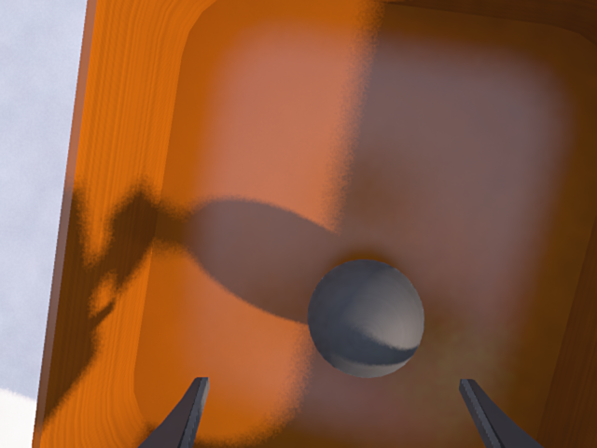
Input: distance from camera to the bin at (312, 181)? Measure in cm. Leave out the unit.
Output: 18.2
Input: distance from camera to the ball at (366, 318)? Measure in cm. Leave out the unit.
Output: 14.0
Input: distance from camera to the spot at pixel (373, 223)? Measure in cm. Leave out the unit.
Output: 17.9
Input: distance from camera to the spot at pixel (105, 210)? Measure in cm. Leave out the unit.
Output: 15.3
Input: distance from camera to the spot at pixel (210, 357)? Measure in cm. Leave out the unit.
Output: 19.5
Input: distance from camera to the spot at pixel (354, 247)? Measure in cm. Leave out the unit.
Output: 18.1
